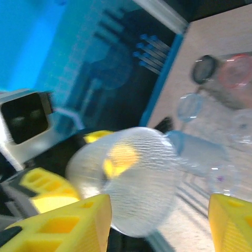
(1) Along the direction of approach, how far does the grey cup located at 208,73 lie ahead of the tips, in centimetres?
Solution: 31.9
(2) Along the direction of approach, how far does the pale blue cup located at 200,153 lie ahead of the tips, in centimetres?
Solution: 27.2
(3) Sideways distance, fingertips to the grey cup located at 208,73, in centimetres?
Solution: right: 9.4
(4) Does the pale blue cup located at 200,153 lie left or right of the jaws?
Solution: right
